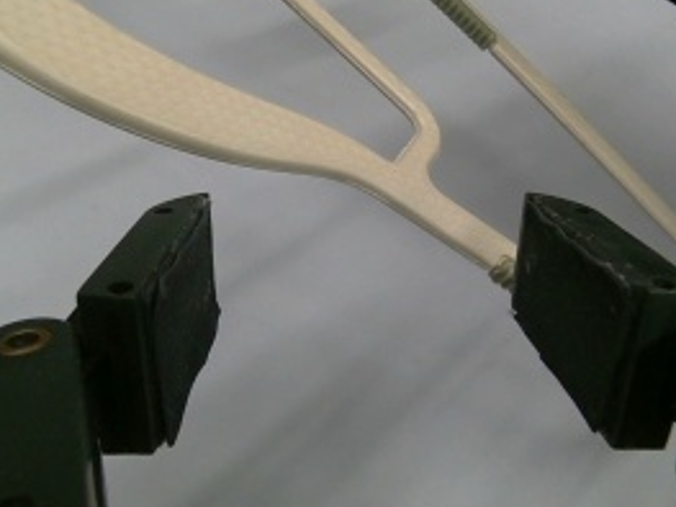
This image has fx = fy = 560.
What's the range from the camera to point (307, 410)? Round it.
Roughly 16 centimeters

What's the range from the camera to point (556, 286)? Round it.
Roughly 9 centimeters

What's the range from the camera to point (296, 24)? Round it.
Roughly 27 centimeters

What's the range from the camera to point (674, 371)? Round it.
Roughly 8 centimeters

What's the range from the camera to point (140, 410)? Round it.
Roughly 8 centimeters

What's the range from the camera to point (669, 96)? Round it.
Roughly 34 centimeters

